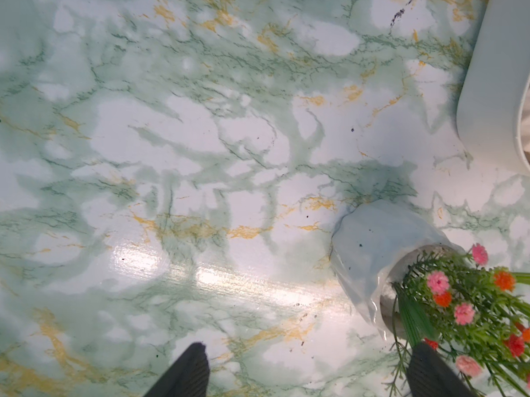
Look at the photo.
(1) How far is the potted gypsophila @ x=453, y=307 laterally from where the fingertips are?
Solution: Approximately 76 mm right.
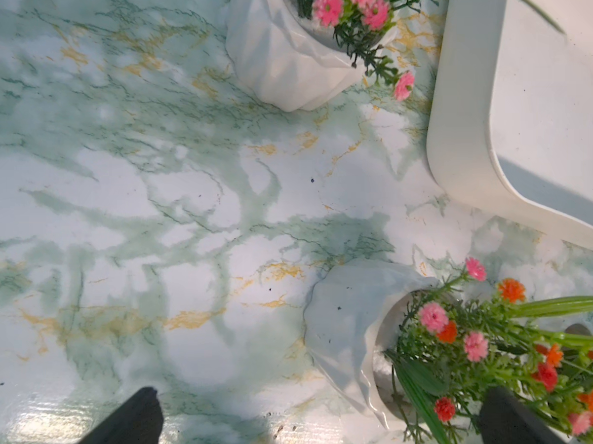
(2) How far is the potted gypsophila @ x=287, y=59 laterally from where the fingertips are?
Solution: Approximately 15 mm left.
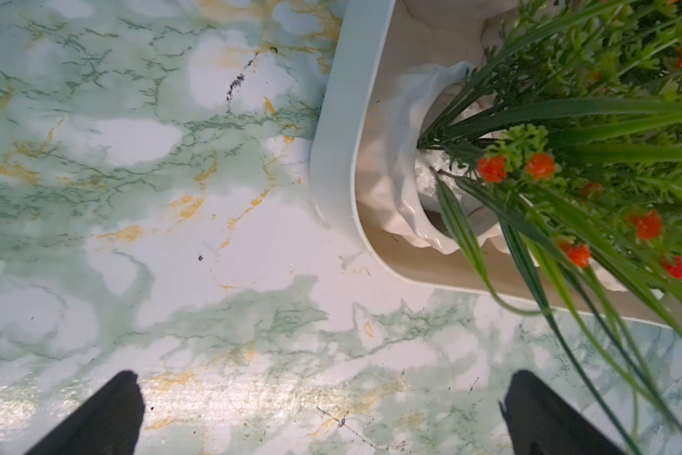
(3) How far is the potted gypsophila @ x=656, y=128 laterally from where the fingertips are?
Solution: Approximately 117 mm right.
